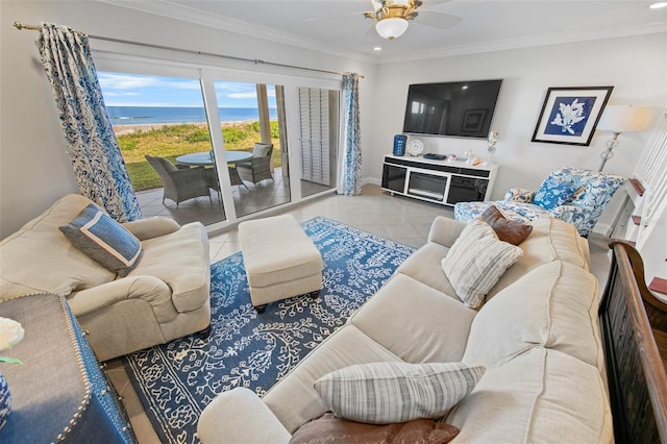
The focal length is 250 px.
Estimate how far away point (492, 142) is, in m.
3.72
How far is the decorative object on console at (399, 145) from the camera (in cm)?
447.3
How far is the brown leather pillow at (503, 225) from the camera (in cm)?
163.8
